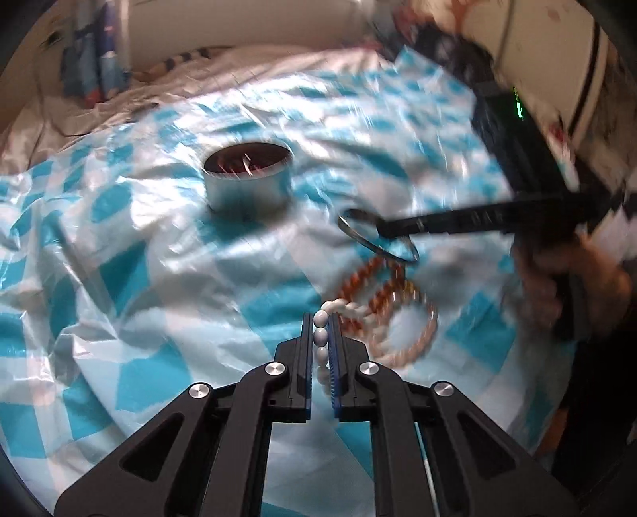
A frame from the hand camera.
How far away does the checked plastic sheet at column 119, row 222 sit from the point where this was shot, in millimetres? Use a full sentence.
The distance between the lens and the checked plastic sheet at column 119, row 222 is 186 millimetres.

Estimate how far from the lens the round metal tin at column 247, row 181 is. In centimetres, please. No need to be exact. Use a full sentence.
From where the picture was taken, the round metal tin at column 247, row 181 is about 20 centimetres away.

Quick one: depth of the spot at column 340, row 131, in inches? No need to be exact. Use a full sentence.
From the viewpoint of this photo, the spot at column 340, row 131 is 14 inches away.

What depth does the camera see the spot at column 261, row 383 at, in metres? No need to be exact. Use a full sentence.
Seen from the camera, the spot at column 261, row 383 lies at a depth of 0.07 metres.

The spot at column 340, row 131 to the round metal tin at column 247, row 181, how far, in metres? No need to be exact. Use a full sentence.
The Euclidean distance from the spot at column 340, row 131 to the round metal tin at column 247, row 181 measures 0.24 metres.

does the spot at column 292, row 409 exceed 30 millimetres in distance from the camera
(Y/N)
Y.

